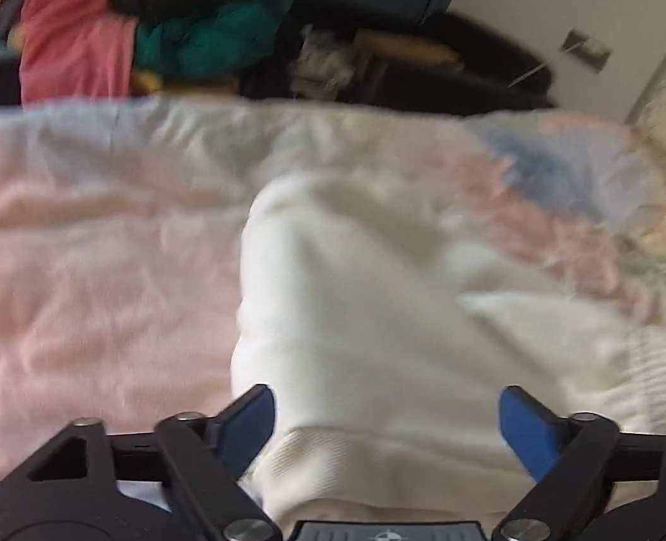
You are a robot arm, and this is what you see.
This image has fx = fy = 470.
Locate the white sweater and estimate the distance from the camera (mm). <358, 319>, 272 millimeters
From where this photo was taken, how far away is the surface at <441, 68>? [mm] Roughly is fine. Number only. 1046
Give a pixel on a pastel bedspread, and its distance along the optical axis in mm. <35, 269>, 294 millimeters
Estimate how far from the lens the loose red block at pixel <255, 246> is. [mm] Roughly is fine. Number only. Not in the image.
